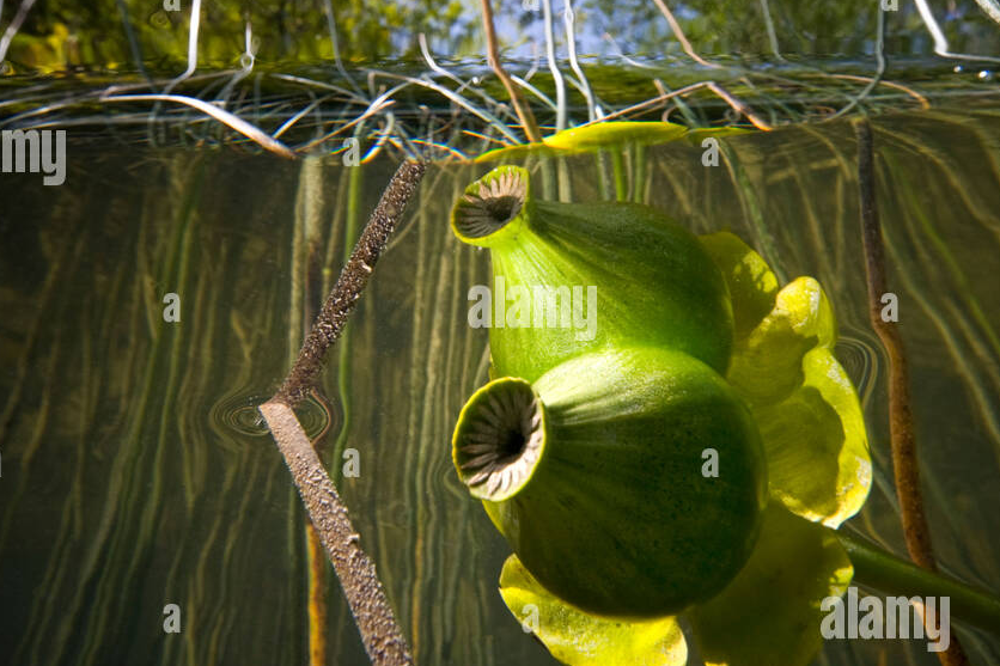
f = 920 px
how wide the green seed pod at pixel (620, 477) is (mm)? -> 31 millimetres
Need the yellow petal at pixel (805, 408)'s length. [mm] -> 33 millimetres
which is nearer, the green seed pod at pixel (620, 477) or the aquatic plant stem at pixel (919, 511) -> the green seed pod
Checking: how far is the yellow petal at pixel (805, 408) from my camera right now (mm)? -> 127 millimetres
